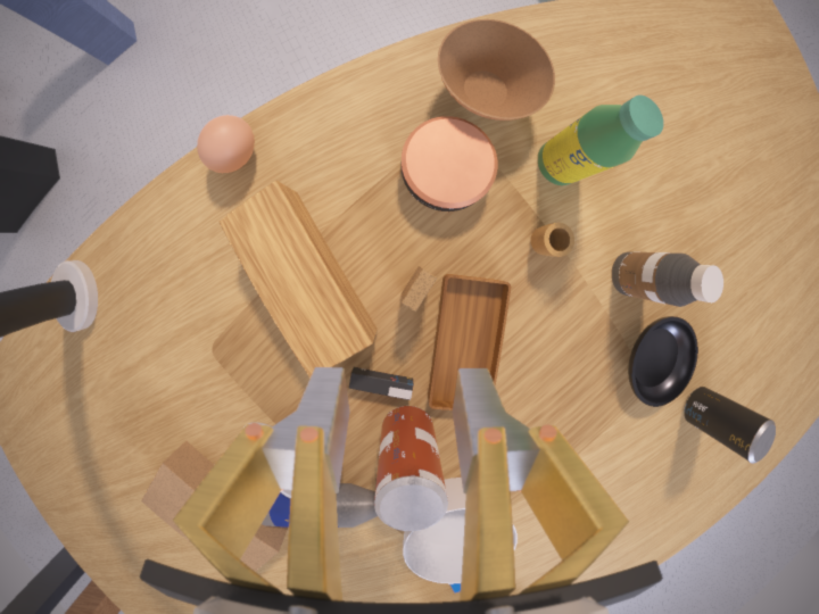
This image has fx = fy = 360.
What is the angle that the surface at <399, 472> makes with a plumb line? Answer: approx. 1°
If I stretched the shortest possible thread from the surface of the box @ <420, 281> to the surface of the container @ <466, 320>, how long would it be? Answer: approx. 1.3 cm
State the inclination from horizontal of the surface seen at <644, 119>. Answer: approx. 0°
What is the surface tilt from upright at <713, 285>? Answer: approx. 90°
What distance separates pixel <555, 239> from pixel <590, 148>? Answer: approx. 11.3 cm
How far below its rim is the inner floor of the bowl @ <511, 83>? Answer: approx. 5.2 cm
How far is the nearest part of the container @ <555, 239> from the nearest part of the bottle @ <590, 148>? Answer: approx. 4.5 cm
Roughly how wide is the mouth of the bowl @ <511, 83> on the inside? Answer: approx. 10.4 cm
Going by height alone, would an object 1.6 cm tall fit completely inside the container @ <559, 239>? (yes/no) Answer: yes
